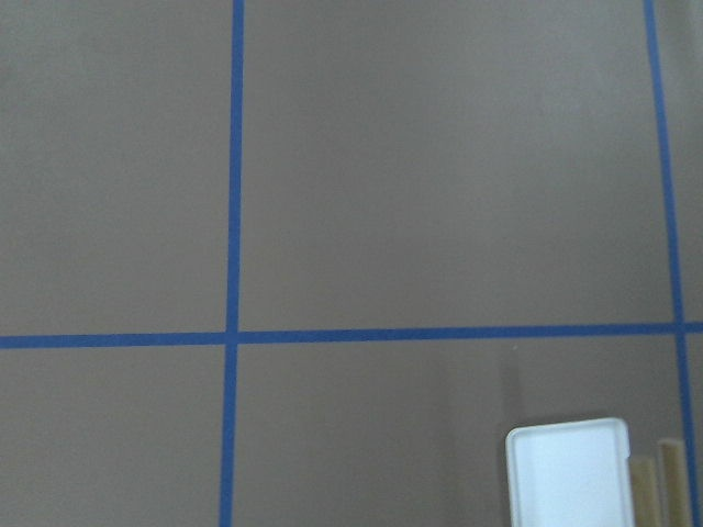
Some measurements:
How far do you reckon pixel (196, 184) is from pixel (82, 293) in centimetres? Roughly is fine. Just the number.
Answer: 13
How far does the camera sit from pixel (130, 385) in centimetres? Roughly is fine. Just the number.
Answer: 41
Need depth of pixel (82, 293) from the camera. (Unit: centimetres) Roughly is fine. Just the number.
Answer: 41
Can you tell how far pixel (24, 268) is from the camera in centimetres? Roughly is fine. Just the number.
Answer: 41
